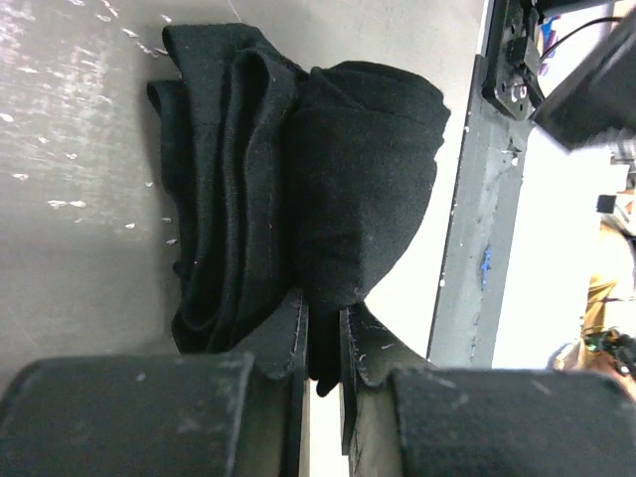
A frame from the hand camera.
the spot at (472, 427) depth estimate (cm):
3.0
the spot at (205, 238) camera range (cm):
10.8
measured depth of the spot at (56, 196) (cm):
9.2
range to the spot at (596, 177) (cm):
58.8
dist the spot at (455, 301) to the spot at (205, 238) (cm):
21.1
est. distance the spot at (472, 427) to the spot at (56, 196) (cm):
10.1
